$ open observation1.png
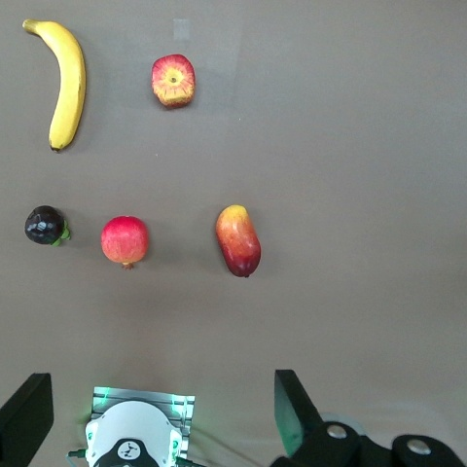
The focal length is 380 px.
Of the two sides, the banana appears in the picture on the left.
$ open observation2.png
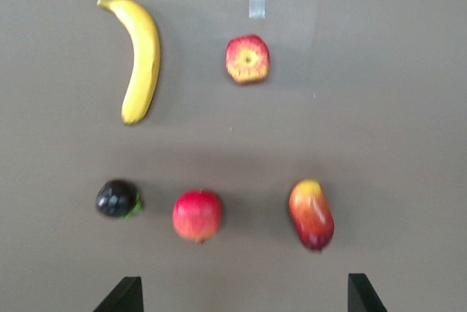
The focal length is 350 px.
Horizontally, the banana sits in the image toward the left.
